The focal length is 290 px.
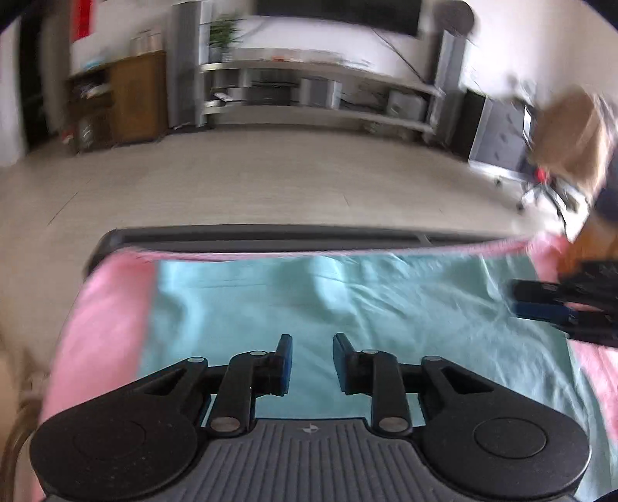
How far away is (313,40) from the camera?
1.473 m

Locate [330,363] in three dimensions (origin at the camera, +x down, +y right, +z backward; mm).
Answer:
(66, 14, -204)

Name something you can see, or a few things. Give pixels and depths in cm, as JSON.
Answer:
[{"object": "pink cover", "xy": [104, 324], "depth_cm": 20.4}, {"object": "teal garment", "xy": [348, 305], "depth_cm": 24.4}, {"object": "wooden cabinet", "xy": [135, 97], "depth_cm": 131.3}]

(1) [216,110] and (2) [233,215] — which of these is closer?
(2) [233,215]

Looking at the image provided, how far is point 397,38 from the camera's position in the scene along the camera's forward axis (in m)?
1.461

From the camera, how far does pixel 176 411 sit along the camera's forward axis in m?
0.062

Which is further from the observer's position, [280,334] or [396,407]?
[280,334]

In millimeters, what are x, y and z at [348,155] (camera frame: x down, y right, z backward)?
(-697, 225, -1595)

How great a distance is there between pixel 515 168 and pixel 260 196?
198.5 centimetres

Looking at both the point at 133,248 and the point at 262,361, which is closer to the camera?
the point at 262,361

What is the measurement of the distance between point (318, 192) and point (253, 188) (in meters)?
0.285

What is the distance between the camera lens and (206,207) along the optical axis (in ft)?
3.538

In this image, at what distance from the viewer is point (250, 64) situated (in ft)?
4.817

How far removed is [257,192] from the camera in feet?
3.906

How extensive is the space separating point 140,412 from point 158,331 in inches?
6.55

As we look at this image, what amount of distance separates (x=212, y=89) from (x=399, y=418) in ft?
6.850

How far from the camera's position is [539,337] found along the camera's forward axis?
0.743 feet

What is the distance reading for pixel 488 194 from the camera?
1501 mm
